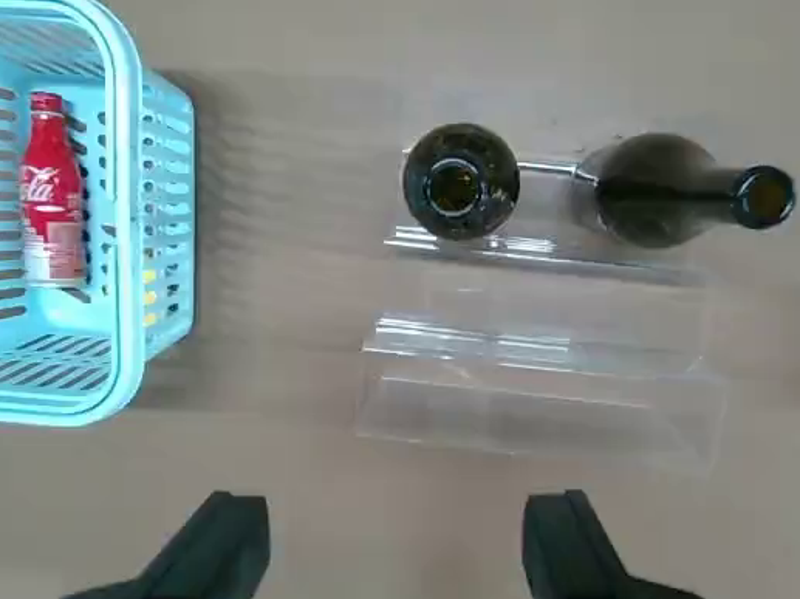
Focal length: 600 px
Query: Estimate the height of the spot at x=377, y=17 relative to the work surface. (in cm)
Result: ~0.0 cm
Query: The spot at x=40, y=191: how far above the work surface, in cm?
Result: ~5.1 cm
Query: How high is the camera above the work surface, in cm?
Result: ~60.2 cm
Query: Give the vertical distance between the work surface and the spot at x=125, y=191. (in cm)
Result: ~17.8 cm
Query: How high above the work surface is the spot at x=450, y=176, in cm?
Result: ~25.2 cm
